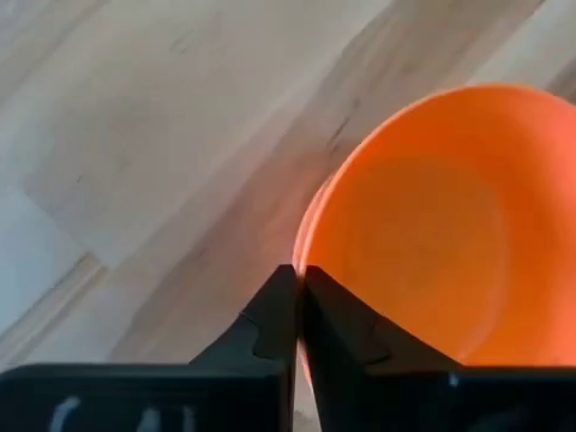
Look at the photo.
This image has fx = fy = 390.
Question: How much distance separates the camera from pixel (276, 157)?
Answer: 14.5cm

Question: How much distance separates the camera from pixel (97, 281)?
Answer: 13.1cm

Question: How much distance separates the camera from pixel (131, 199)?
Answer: 13.2cm

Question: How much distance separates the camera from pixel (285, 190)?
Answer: 14.6cm

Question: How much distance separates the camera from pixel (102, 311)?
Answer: 13.2cm

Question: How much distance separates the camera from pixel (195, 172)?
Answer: 13.7cm

